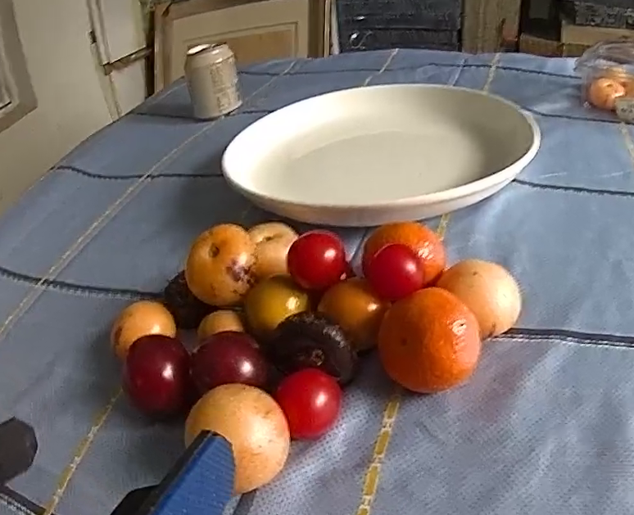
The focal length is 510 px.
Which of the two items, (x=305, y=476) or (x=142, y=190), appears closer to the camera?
(x=305, y=476)

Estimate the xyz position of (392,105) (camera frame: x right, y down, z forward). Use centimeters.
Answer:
(7.2, -15.6, 49.6)

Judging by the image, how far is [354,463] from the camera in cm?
20.8

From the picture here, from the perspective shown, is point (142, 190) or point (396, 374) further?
point (142, 190)

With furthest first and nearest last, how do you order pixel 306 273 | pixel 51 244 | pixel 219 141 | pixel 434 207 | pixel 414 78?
pixel 414 78
pixel 219 141
pixel 51 244
pixel 434 207
pixel 306 273

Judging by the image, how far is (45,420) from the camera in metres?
0.260

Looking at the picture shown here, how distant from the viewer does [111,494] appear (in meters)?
0.214

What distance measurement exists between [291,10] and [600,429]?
1.478 m

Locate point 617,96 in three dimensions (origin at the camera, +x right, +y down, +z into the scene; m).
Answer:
(0.319, -0.188, 0.464)

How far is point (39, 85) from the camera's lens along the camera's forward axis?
1316 mm

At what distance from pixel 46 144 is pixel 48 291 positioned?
124.5 cm

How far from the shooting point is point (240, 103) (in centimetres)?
63.2

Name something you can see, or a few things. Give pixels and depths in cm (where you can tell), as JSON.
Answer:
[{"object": "plate", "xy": [505, 164]}, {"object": "dimpled orange", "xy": [429, 338], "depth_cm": 20.9}, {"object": "bench", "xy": [612, 412], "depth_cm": 19.6}, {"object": "drink can", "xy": [212, 79], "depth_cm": 58.5}]

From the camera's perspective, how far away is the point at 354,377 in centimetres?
24.6

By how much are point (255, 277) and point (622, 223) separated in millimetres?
253

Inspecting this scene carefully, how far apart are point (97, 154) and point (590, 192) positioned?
1.794ft

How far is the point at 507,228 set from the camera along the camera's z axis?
0.327 metres

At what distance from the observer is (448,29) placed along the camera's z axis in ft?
4.490
